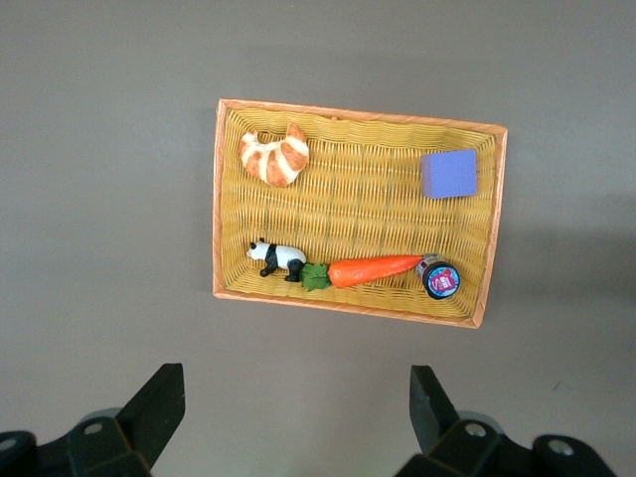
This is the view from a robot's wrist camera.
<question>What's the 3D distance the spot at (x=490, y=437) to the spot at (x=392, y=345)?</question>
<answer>~54.8 cm</answer>
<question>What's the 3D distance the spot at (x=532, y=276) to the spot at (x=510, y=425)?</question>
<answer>~25.6 cm</answer>
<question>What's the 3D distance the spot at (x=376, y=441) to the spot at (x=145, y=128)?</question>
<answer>~64.4 cm</answer>
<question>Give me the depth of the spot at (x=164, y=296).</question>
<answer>Maybe 64.7 cm.</answer>
